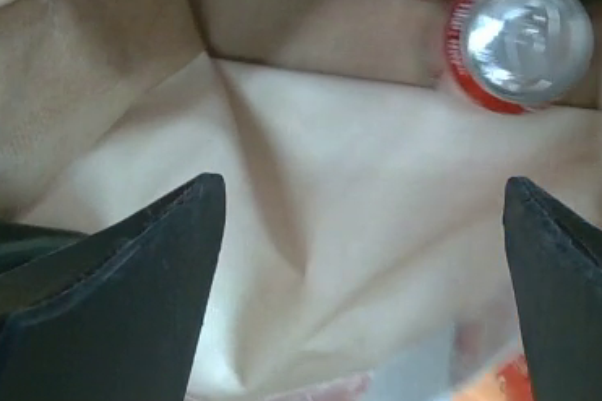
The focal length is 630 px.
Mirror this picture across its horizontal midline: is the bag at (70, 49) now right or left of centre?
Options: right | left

left

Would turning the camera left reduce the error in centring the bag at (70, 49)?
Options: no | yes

yes

